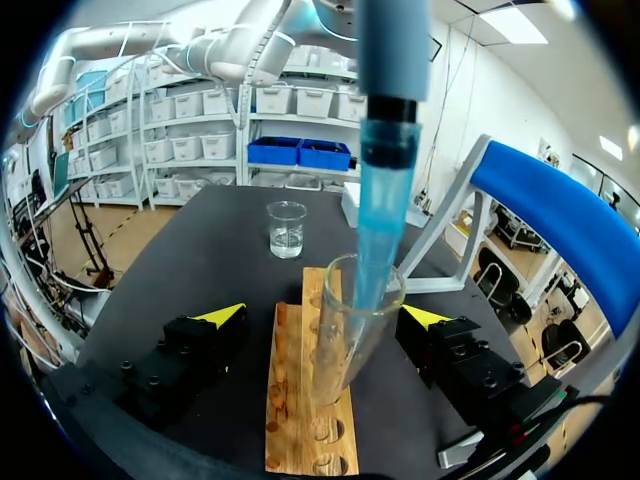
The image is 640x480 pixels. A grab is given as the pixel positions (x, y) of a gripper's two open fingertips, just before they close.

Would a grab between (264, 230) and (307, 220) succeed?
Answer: Yes

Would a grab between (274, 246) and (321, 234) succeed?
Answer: No

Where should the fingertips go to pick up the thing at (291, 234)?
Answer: [[260, 224], [310, 226]]

